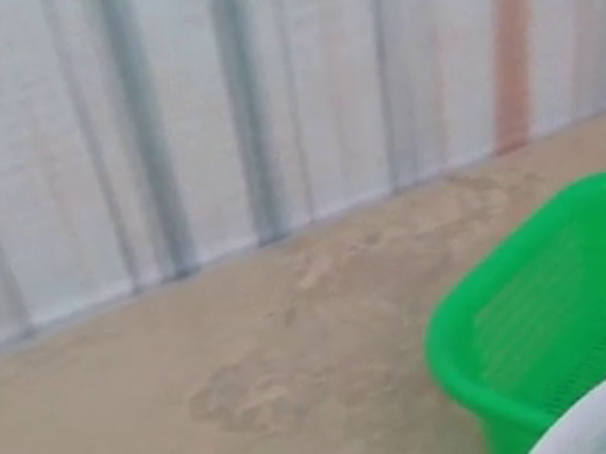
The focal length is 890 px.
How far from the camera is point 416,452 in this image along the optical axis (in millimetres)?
533

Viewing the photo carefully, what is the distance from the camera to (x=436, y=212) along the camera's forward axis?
76.3 cm

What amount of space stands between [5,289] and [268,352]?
8.17 inches

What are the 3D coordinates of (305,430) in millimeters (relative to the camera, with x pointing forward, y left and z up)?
(563, -2, -130)

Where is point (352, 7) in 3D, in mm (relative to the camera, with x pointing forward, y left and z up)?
(734, -43, 175)

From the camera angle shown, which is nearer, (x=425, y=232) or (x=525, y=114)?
(x=425, y=232)

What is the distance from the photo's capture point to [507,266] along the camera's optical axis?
1.733ft

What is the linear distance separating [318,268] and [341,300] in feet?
0.159

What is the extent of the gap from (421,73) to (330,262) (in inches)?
7.75

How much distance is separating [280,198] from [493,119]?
0.755 ft

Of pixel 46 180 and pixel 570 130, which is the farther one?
pixel 570 130

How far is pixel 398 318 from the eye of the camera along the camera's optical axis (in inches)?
25.43

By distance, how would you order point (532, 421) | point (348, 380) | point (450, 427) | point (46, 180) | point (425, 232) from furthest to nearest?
1. point (425, 232)
2. point (46, 180)
3. point (348, 380)
4. point (450, 427)
5. point (532, 421)

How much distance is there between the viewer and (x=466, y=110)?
32.76 inches

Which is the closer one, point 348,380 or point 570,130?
point 348,380

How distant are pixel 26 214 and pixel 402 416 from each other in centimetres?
31.4

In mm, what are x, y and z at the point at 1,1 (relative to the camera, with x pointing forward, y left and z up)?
(616, 189, 142)

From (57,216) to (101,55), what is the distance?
0.403 feet

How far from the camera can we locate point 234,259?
743mm

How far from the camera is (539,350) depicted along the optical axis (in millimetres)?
560

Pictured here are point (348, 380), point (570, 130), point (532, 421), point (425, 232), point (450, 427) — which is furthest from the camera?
point (570, 130)

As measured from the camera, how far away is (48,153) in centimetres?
67.0

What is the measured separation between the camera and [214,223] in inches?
29.72
